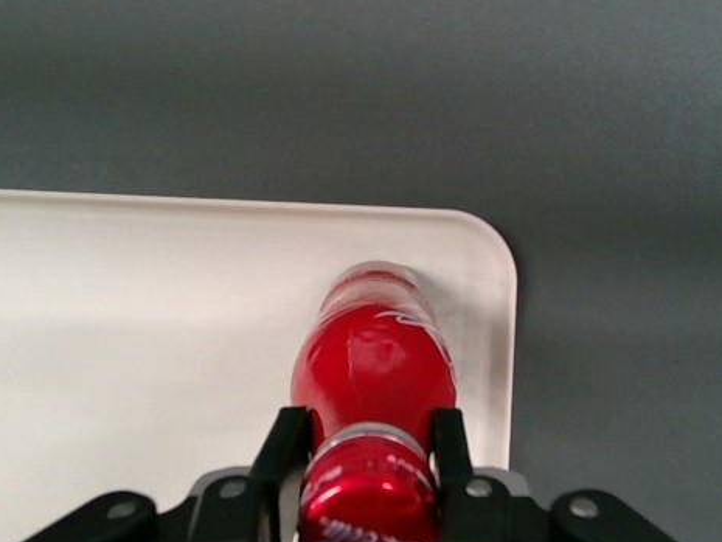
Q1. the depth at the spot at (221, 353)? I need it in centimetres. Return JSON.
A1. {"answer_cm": 30.4}

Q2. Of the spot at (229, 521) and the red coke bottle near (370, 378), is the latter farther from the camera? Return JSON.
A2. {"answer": true}

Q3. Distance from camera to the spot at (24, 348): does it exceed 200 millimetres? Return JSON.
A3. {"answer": true}

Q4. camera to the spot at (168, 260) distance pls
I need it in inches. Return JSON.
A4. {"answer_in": 12.0}

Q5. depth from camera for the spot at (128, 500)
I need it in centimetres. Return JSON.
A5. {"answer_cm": 11.4}

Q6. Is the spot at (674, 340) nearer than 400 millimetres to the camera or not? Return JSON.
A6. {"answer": true}

